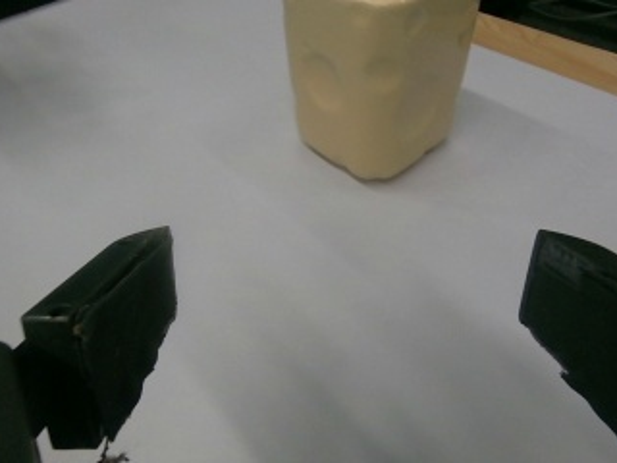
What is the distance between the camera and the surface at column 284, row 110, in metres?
0.319 metres.

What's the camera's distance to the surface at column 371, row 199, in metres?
0.254 metres.

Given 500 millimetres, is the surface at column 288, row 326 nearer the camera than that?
Yep.

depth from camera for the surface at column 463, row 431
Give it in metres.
0.171 metres.

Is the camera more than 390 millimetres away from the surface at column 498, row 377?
Nope.

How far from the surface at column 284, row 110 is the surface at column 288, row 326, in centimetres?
17.9 centimetres.

